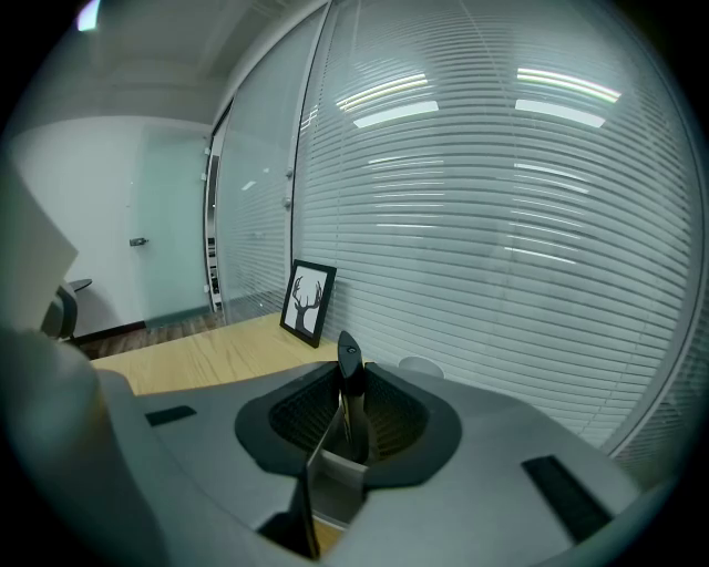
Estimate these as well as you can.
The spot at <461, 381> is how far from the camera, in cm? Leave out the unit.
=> 29.3
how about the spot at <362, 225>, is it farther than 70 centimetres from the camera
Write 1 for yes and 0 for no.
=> 0
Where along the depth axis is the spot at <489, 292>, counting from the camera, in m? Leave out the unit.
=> 0.249
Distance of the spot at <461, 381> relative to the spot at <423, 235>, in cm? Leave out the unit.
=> 32.0
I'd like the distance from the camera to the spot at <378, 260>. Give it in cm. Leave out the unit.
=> 36.7
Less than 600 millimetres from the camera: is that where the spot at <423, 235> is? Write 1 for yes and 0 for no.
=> 1
